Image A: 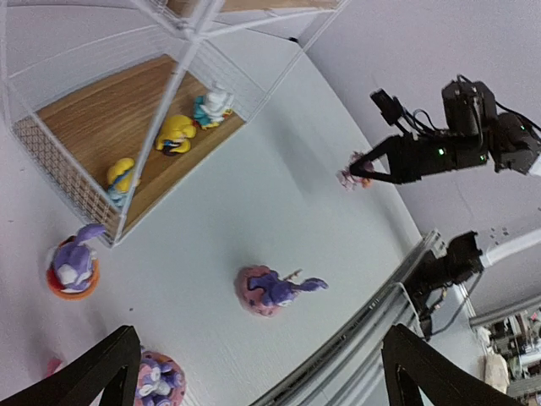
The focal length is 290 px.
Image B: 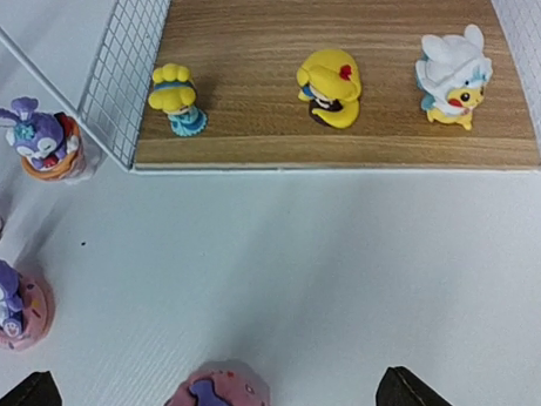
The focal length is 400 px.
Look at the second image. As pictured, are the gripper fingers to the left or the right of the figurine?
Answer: left
